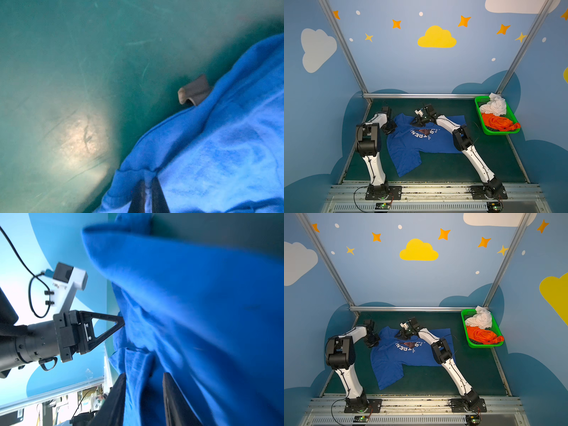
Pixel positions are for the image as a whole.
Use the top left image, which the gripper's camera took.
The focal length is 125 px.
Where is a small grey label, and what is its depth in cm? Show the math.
Pixel: (193, 92)
Opposite edges: (179, 102), (208, 84)
Size in the image = √((208 − 179)² + (102 − 84)²) = 34 px
Real size ≈ 2.1 cm
Depth = focal length × real size / size in the image = 125 × 2.1 / 34 = 7.7 cm
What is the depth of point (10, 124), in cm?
7.8
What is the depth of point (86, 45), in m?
0.070
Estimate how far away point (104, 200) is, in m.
0.087
